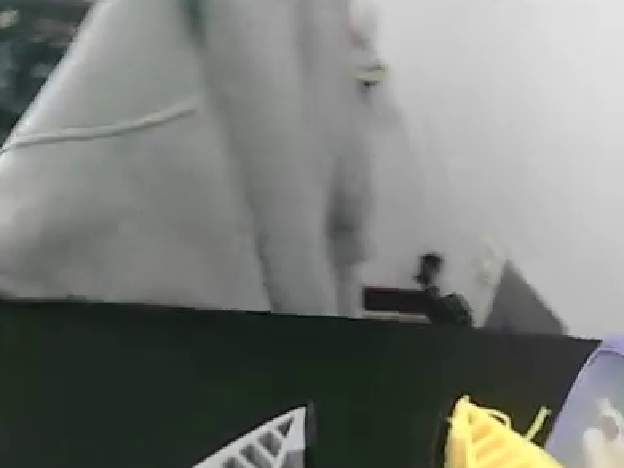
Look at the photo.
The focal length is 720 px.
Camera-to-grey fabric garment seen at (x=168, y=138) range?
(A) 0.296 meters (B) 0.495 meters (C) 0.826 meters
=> B
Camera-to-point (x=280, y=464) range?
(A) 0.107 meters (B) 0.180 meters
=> A
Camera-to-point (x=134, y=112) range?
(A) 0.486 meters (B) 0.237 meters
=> A
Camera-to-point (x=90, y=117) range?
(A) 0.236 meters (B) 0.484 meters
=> B
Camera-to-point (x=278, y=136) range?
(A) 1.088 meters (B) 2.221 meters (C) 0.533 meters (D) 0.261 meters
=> C
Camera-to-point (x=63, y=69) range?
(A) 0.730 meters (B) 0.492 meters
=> B
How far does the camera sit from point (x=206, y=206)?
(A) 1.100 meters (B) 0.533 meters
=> B
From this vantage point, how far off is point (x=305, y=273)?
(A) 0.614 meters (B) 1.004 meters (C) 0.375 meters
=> A
